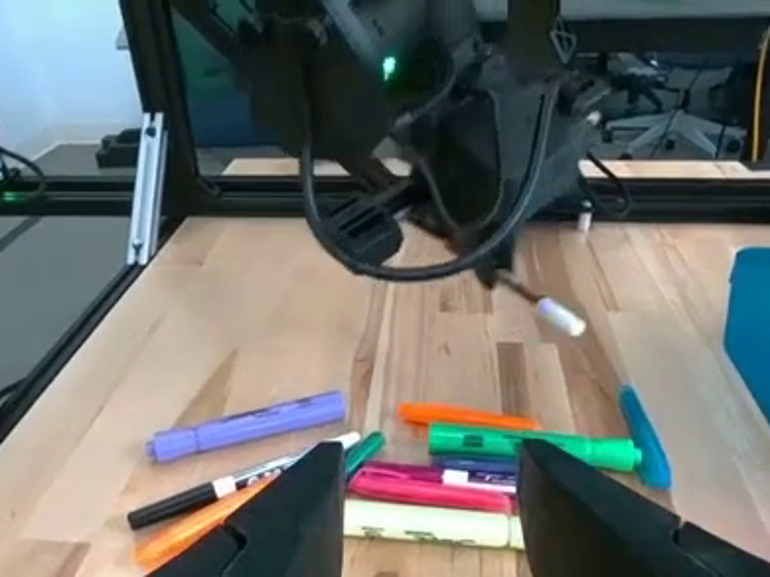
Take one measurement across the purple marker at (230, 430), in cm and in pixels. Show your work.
True size ≈ 12.3 cm
Opposite edges: (146, 450), (346, 403)
Size in the image = sqrt((346 - 146)^2 + (450 - 403)^2) = 205 px
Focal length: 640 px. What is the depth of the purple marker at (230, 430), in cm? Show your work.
Depth = focal length * true size / size in the image = 640 * 12.3 / 205 = 38.4 cm
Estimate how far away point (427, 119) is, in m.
0.310
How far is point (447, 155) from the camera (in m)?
0.318
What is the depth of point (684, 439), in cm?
38.7
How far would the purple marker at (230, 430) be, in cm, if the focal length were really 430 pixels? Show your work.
Depth = focal length * true size / size in the image = 430 * 12.3 / 205 = 25.8 cm
